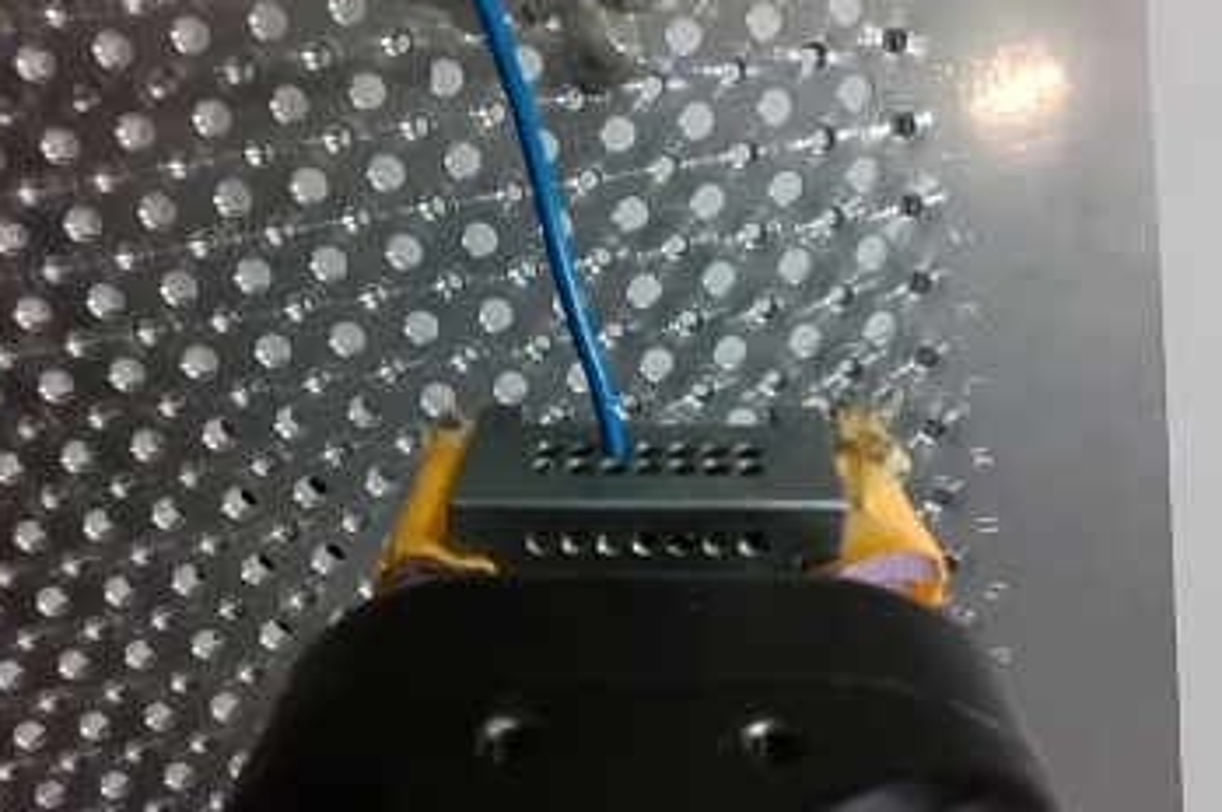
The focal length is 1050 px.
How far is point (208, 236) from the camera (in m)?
0.28
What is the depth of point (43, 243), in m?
0.28
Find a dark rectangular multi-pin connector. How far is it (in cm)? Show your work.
Position in the image: (723, 502)
Opposite edges: (453, 490), (842, 490)
Size in the image = 842 - 453 = 389 px
Physical size ≈ 4.1 cm
Depth = focal length × physical size / size in the image = 1050 × 4.1 / 389 = 11.1 cm
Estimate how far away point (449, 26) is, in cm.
26.9
